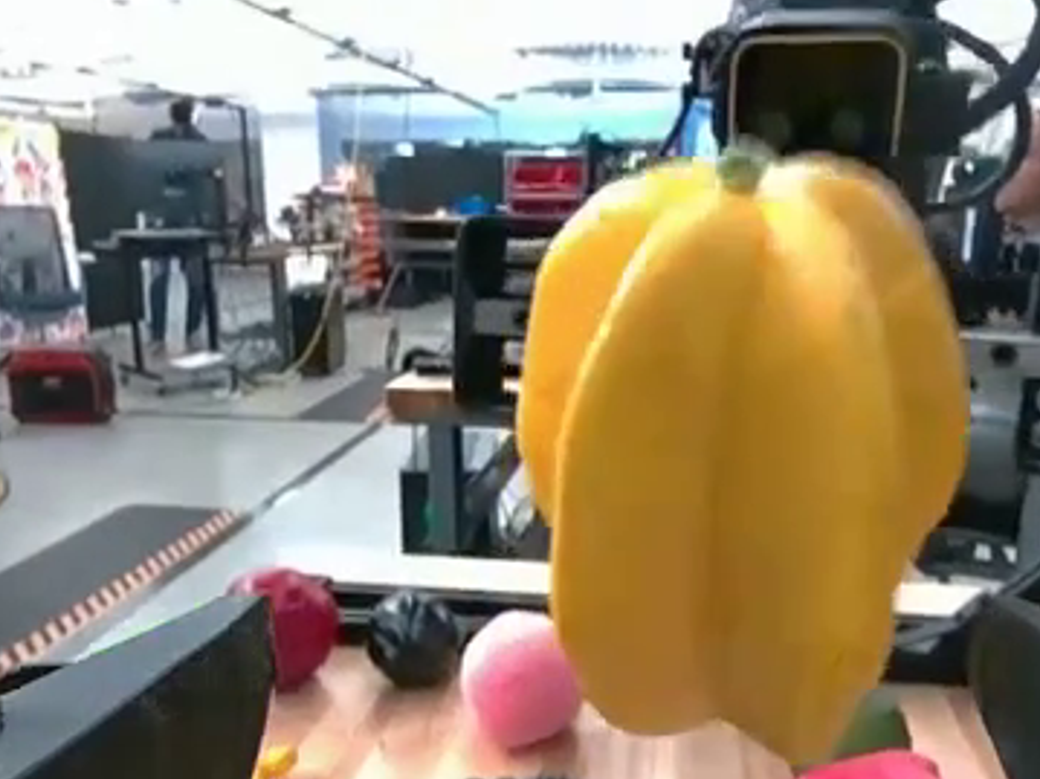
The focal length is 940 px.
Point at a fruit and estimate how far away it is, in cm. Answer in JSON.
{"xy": [743, 444], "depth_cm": 11.9}
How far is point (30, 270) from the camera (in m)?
5.123
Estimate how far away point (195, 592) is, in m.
2.894
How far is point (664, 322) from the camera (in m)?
0.118
